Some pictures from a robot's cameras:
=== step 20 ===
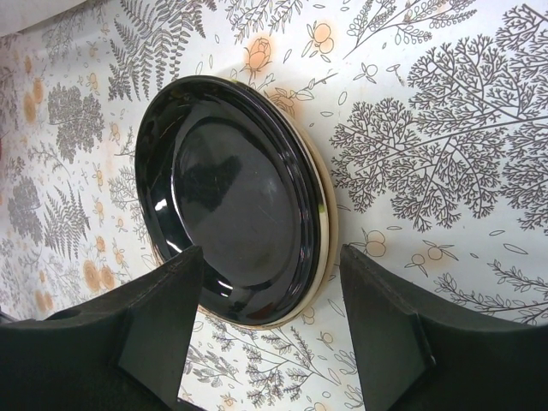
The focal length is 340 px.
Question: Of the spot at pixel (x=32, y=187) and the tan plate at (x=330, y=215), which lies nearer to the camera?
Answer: The tan plate at (x=330, y=215)

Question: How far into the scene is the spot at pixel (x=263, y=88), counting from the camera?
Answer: 8.3in

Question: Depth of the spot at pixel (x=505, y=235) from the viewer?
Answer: 5.8in

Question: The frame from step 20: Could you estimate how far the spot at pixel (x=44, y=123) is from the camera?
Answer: 16.5in

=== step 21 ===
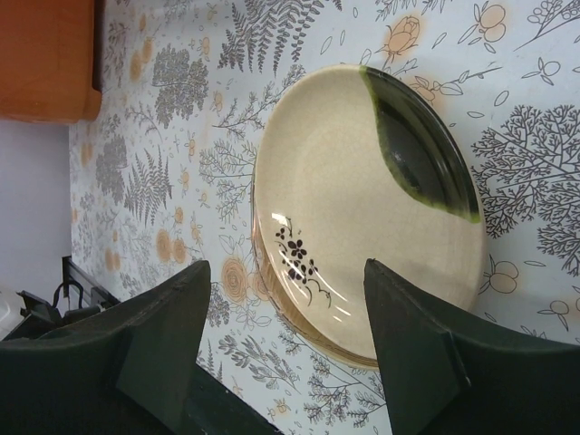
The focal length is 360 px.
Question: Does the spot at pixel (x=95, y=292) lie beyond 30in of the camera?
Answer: Nope

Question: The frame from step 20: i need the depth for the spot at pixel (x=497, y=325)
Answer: 2.5in

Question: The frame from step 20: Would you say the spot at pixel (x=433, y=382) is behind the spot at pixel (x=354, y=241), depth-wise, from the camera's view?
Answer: Nope

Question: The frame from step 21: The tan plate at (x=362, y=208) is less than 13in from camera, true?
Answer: Yep

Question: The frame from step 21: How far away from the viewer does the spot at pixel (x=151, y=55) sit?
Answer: 16.6in

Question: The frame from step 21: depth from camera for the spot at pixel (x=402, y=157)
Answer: 6.3in

